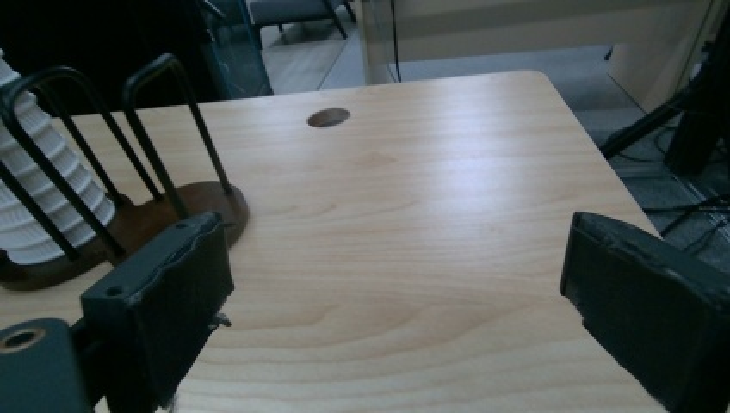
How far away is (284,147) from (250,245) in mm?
146

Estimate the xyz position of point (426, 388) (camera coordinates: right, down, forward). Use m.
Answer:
(0.030, 0.087, 0.179)

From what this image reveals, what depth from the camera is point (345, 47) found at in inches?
115.52

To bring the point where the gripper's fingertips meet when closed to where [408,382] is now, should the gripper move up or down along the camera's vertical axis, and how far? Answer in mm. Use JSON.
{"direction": "down", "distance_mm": 80}

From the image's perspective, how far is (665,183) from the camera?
1.187 metres

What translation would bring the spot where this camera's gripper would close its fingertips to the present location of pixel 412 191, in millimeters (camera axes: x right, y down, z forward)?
(30, -18, 188)

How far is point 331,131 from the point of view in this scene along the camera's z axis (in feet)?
1.321

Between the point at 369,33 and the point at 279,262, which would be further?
the point at 369,33

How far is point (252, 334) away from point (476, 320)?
127 millimetres

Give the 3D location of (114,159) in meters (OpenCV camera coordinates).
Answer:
(-0.290, -0.055, 0.432)

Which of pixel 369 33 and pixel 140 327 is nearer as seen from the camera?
pixel 140 327

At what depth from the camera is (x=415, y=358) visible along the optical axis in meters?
0.191

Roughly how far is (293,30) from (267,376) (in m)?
3.919

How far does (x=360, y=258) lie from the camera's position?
9.89 inches

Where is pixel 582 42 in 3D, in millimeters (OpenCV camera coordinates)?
(818, -613, 1388)

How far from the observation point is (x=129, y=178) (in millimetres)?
389

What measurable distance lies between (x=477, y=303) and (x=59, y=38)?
158.4cm

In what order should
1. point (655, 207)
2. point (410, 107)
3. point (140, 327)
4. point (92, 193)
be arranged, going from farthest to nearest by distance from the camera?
point (655, 207) > point (410, 107) > point (92, 193) > point (140, 327)

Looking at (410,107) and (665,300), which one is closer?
(665,300)

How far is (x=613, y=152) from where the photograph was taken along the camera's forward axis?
1.245 metres

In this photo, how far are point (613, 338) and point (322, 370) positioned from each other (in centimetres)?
15.0

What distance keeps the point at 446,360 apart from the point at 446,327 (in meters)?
0.019

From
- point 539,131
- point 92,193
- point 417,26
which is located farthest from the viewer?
point 417,26

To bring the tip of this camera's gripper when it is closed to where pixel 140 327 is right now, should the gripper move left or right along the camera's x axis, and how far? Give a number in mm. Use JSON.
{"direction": "left", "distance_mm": 45}

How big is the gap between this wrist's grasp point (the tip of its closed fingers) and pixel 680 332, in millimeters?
69

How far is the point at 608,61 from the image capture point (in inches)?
79.95

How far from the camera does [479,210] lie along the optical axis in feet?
0.891
